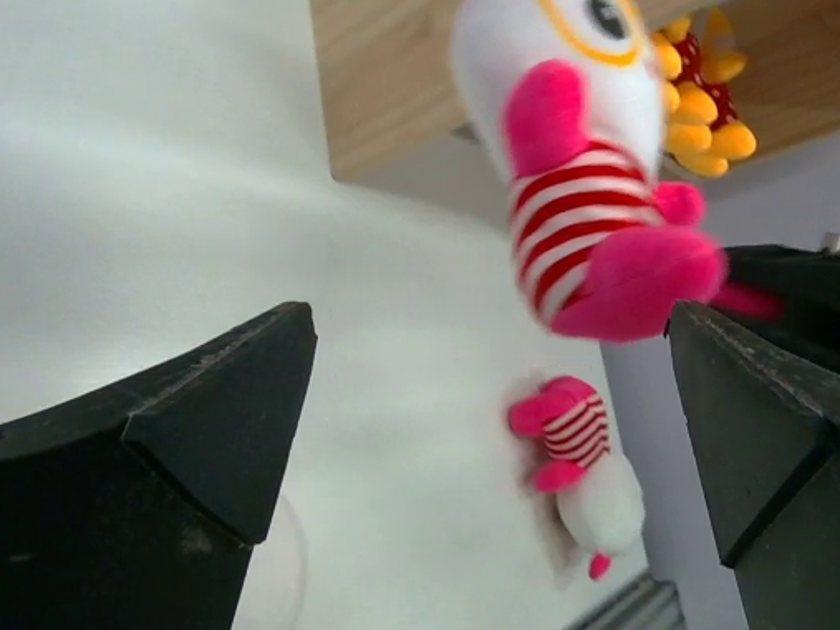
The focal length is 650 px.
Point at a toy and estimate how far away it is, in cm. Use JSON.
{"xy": [562, 83], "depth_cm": 22.7}
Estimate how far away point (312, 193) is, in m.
0.535
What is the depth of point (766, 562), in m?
0.096
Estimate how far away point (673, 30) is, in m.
0.547
